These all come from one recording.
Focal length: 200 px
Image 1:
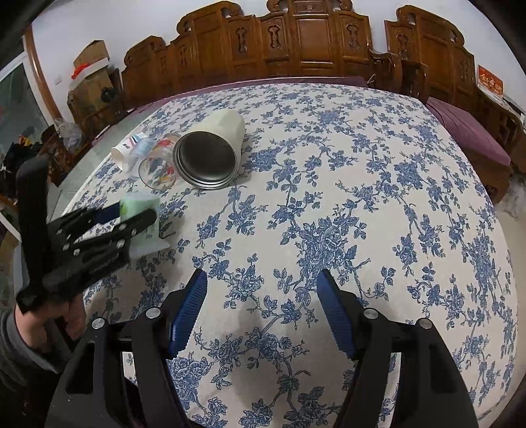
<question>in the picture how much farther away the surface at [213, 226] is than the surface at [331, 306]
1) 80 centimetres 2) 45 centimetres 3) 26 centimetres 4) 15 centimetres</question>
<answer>4) 15 centimetres</answer>
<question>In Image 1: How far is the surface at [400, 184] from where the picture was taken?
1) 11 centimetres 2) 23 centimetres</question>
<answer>2) 23 centimetres</answer>
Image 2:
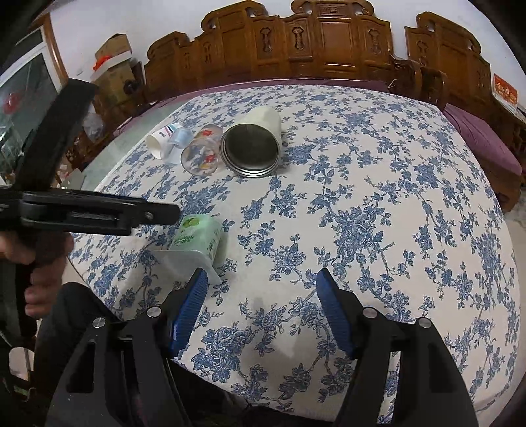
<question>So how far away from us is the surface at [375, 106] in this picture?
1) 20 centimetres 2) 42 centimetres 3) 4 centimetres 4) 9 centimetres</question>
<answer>2) 42 centimetres</answer>
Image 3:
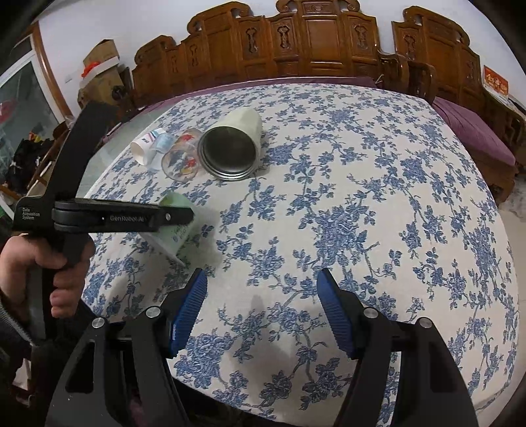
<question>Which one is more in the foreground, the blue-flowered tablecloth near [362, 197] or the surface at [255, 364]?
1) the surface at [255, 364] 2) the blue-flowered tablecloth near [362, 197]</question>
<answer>1) the surface at [255, 364]</answer>
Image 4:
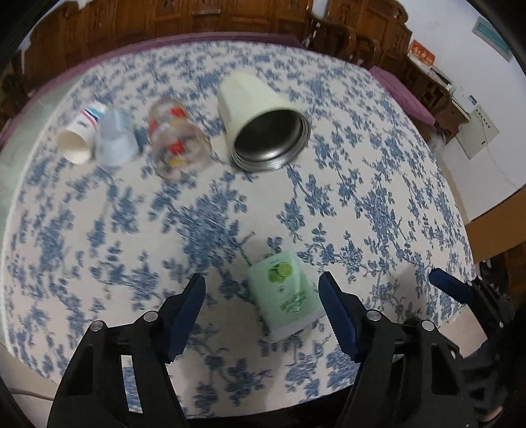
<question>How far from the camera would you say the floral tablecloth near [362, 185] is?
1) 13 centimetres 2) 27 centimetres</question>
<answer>2) 27 centimetres</answer>
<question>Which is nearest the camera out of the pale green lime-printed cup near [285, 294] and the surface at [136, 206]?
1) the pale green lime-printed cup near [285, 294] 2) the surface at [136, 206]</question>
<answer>1) the pale green lime-printed cup near [285, 294]</answer>
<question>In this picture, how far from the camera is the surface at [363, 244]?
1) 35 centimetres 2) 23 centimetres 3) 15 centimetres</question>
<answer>2) 23 centimetres</answer>
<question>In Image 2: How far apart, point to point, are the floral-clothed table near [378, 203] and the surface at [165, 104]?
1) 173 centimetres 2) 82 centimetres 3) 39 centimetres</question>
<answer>1) 173 centimetres</answer>
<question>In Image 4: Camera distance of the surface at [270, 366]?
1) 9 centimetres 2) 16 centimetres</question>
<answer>2) 16 centimetres</answer>
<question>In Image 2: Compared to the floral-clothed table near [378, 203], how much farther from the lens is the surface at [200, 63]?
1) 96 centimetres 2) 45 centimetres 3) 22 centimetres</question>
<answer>1) 96 centimetres</answer>
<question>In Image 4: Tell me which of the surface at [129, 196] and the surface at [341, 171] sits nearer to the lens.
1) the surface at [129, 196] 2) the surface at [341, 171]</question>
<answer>1) the surface at [129, 196]</answer>
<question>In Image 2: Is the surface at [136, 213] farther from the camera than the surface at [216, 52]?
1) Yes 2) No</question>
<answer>2) No</answer>
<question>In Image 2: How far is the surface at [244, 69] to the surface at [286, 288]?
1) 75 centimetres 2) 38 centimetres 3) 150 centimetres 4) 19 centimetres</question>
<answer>3) 150 centimetres</answer>
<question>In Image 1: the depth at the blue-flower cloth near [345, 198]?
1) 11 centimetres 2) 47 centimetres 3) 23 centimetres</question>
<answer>3) 23 centimetres</answer>
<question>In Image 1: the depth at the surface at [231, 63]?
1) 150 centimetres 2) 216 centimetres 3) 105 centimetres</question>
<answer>3) 105 centimetres</answer>
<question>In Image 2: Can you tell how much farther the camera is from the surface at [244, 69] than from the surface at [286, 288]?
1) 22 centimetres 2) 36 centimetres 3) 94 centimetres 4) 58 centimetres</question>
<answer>3) 94 centimetres</answer>
